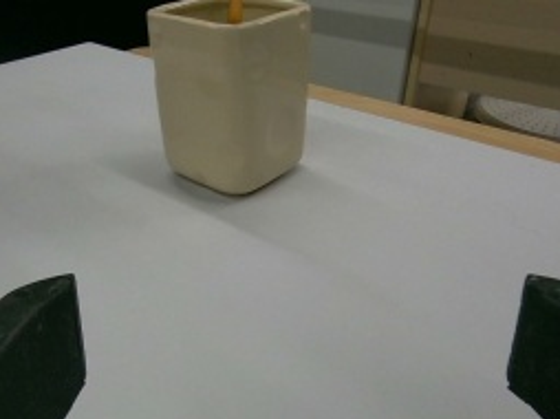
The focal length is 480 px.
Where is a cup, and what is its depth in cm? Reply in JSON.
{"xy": [232, 67], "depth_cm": 26.1}
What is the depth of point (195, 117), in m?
0.294
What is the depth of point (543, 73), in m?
1.240
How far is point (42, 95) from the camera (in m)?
0.488
